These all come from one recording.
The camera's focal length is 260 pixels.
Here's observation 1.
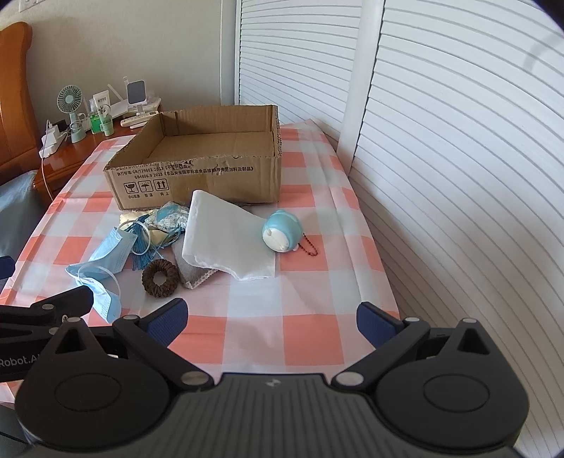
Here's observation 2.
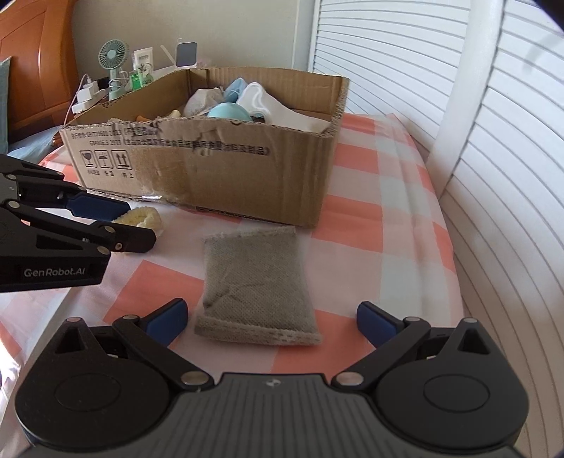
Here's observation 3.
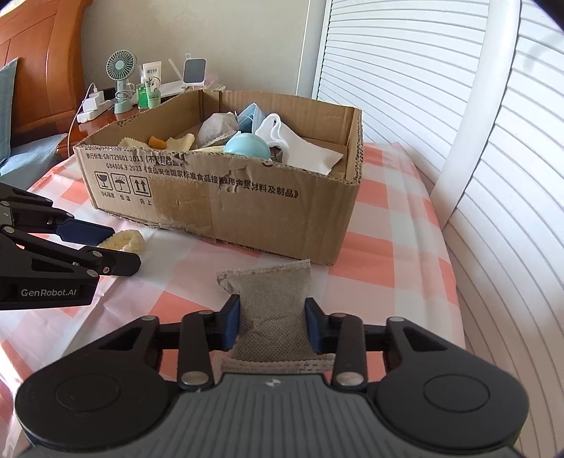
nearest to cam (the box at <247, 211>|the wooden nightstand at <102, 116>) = The box
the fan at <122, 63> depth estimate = 0.565 metres
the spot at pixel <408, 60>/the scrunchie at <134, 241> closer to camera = The scrunchie at <134, 241>
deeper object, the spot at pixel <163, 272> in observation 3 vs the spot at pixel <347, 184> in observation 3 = The spot at pixel <163, 272> in observation 3
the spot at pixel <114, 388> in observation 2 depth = 0.050 metres
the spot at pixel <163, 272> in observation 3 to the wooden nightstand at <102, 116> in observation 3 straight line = 0.770 metres
